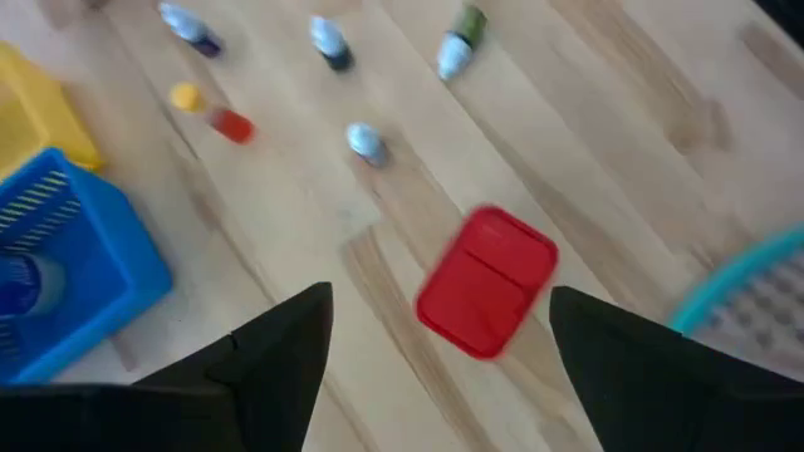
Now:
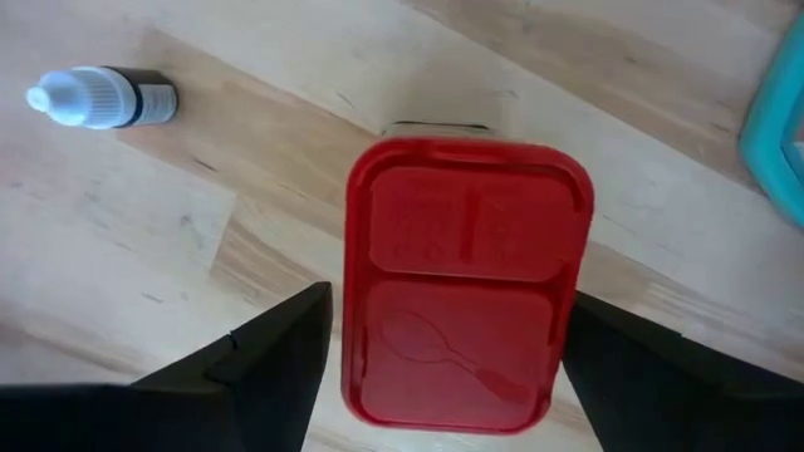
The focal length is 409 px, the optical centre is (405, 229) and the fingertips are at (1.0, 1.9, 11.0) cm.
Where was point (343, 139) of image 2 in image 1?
[450, 217]
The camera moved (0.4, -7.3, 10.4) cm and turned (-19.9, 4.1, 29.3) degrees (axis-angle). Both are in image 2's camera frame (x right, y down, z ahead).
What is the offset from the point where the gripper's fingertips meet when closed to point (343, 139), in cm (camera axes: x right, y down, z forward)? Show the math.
Match in image 1: (450, 217)
Lens distortion: small
Without the rotation = (450, 217) rotated by (19.9, -4.1, -29.3) degrees = (374, 59)
Parallax in y = 59 - 139 = -80 px
Pixels from centre = 59 - 229 = -170 px
Depth = (focal length * move down - pixels from centre * move ahead) / parallax = (409 * (-7.3) - (-170) * 10.4) / (-80) = (-2985.7 - (-1768)) / (-80) = -1217.7 / (-80) = 15.2 cm
Right of the camera = (x - centre x) * depth / focal length = (343 - 405) * 15.2 / 409 = -2.3 cm
Down from the camera = (y - centre y) * depth / focal length = (139 - 229) * 15.2 / 409 = -3.3 cm
Offset = (right, down, depth) - fingertips = (-2.3, -3.3, 15.2) - (1.0, 1.9, 11.0) = (-3.3, -5.2, 4.2) cm
If I closed now, would that point be between the fingertips? no
